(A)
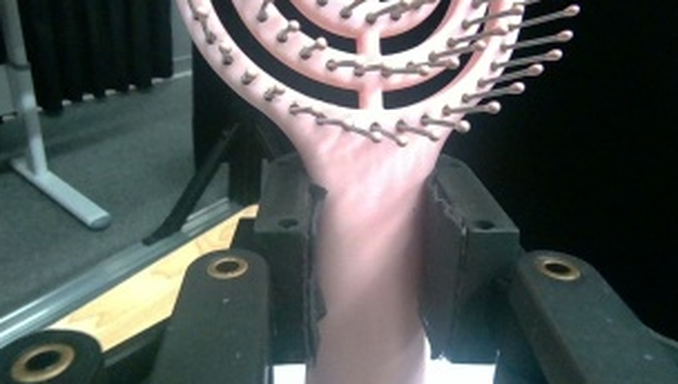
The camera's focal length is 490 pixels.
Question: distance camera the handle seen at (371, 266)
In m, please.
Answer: 0.09

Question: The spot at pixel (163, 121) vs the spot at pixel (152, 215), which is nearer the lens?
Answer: spot at pixel (152, 215)

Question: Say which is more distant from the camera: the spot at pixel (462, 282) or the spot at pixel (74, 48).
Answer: spot at pixel (74, 48)

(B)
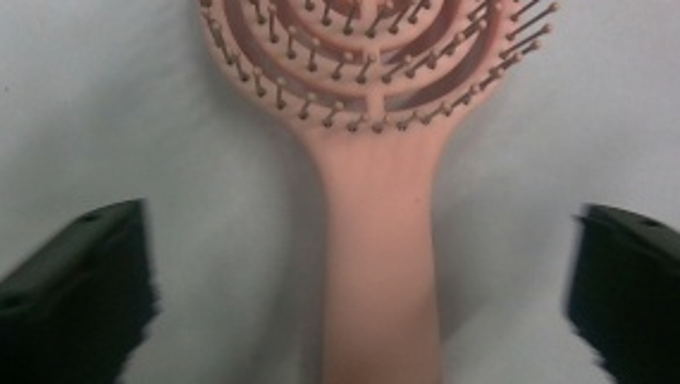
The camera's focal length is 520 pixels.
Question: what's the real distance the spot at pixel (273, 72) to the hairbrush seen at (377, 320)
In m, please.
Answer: 0.05

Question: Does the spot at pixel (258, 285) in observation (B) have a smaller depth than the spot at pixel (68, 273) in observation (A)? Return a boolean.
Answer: true

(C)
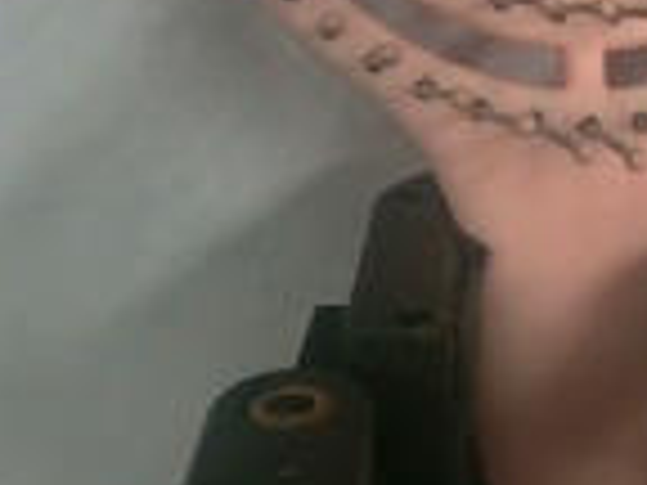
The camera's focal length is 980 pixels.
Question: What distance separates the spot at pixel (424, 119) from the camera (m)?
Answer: 0.09

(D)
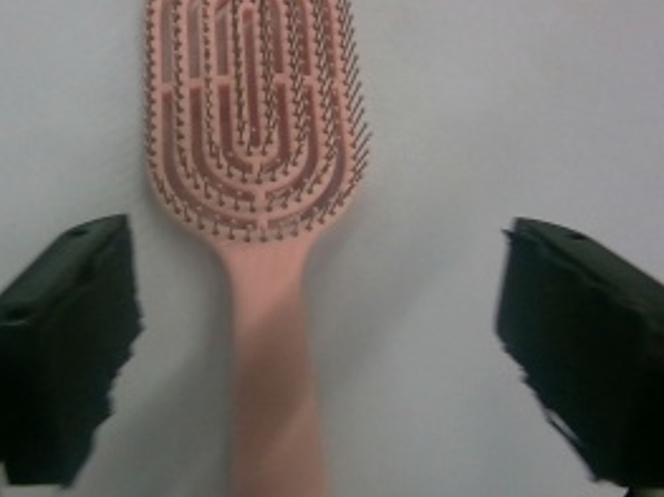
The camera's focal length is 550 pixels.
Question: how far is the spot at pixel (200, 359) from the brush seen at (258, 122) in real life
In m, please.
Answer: 0.08

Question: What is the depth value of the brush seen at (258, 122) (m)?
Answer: 0.18

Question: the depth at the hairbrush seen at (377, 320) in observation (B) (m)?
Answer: 0.09

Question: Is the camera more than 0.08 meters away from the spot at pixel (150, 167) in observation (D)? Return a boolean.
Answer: true

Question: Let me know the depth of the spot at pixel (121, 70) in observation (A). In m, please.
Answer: 2.19

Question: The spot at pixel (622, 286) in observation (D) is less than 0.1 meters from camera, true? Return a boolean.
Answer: true

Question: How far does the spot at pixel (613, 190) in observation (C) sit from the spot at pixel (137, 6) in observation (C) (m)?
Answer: 0.06

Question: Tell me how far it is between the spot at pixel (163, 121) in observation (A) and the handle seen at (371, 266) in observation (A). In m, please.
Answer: 2.14

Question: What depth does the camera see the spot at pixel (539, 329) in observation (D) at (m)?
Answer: 0.09

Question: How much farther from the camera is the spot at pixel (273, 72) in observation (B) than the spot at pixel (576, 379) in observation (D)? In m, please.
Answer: 0.02

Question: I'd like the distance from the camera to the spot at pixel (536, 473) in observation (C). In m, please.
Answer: 0.09

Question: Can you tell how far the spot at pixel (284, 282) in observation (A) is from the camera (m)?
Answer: 0.07

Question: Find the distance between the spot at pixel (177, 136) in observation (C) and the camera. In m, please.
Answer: 0.12

